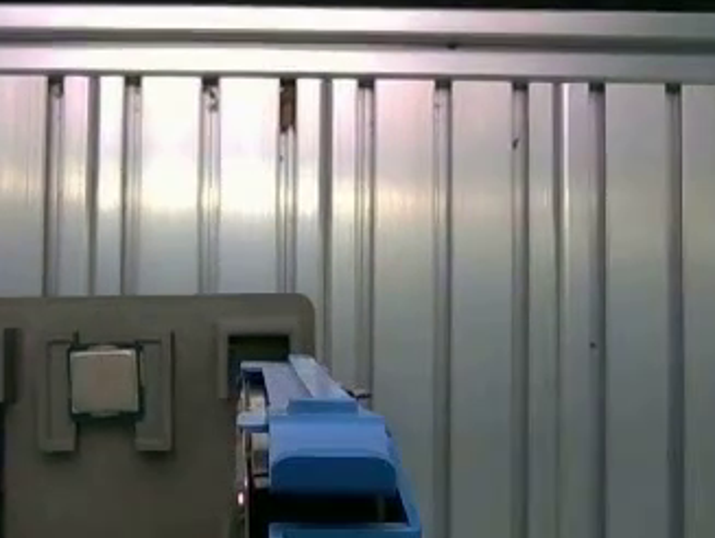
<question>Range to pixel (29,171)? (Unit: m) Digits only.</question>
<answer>0.429</answer>
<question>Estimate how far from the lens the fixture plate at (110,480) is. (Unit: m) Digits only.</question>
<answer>0.419</answer>
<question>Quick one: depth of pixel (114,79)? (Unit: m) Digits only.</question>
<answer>0.436</answer>
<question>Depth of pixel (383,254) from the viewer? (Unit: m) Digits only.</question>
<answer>0.450</answer>
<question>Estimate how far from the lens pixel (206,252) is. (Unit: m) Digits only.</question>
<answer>0.439</answer>
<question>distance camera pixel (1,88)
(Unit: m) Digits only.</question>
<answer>0.429</answer>
